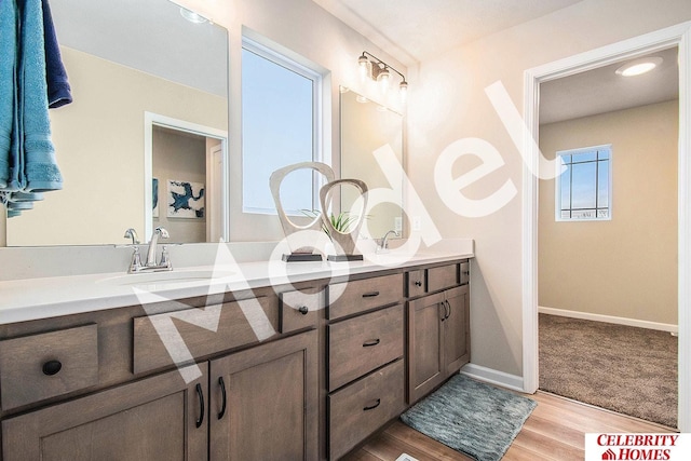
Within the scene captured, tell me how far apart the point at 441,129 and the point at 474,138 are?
29cm

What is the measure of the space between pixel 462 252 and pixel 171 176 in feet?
6.38

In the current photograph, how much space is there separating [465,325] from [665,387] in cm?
131

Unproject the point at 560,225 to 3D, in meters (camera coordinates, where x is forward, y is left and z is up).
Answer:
(4.29, -2.68, 0.07)

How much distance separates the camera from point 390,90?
8.92 ft

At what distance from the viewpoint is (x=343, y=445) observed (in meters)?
1.41

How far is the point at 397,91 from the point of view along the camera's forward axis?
9.13 feet

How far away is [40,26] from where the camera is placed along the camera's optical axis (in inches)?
36.0

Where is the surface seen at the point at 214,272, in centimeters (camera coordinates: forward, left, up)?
(135, 51, -16)

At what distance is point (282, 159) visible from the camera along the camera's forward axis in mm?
2021

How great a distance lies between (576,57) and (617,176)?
2523 mm

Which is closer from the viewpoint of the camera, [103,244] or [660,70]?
[103,244]

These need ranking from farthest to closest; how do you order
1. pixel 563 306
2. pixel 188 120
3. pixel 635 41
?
1. pixel 563 306
2. pixel 635 41
3. pixel 188 120

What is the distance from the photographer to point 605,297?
13.0 feet

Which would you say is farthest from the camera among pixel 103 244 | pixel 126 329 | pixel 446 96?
pixel 446 96

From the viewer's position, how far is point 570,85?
3.24m

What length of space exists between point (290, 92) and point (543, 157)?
3.71 metres

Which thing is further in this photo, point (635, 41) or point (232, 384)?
point (635, 41)

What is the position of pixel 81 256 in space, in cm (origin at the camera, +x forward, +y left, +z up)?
(123, 94, -9)

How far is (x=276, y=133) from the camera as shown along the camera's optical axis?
6.55 feet

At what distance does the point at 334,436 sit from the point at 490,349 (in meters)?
1.48

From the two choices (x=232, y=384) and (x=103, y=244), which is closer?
(x=232, y=384)

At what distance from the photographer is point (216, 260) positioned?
1.58 meters
